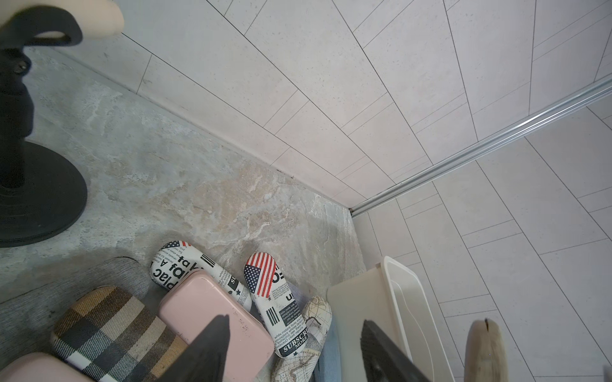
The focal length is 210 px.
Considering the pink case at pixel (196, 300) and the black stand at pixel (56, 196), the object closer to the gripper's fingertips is the pink case.
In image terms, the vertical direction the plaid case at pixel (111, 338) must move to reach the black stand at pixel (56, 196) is up.
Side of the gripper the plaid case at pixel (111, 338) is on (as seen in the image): left
